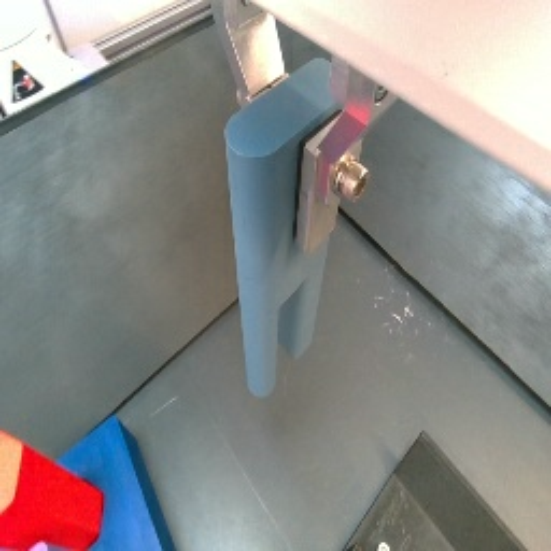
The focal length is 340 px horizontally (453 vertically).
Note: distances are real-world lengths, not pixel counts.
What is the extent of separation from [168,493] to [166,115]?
0.897 feet

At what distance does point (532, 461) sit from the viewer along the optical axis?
1.017ft

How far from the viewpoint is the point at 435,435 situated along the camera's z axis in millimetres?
322

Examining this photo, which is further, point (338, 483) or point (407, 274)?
point (407, 274)

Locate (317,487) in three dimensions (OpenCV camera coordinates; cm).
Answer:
(4.4, 14.3, 30.4)

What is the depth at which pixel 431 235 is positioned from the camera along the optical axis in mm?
383

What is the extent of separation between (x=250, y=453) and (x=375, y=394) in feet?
0.43

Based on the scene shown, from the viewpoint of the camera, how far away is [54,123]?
0.29 metres

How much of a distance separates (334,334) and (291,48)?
258 millimetres

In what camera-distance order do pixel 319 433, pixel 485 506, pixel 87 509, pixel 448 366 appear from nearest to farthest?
pixel 87 509
pixel 485 506
pixel 319 433
pixel 448 366

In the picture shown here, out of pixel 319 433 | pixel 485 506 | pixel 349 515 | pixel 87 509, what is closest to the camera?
pixel 87 509

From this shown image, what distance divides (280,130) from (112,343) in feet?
0.89

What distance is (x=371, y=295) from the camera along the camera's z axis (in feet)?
1.29

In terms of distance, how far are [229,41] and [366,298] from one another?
1.021ft

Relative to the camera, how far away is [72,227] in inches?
12.02

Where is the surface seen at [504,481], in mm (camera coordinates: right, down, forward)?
(214, 138, 303)

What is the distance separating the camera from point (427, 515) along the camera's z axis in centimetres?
28.6

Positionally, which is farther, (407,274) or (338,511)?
(407,274)

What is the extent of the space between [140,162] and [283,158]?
0.822 ft

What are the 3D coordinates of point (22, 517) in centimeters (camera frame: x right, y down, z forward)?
(-13.0, 9.5, 17.7)

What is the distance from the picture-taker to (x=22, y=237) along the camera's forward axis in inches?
11.34

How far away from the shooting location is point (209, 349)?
14.49 inches
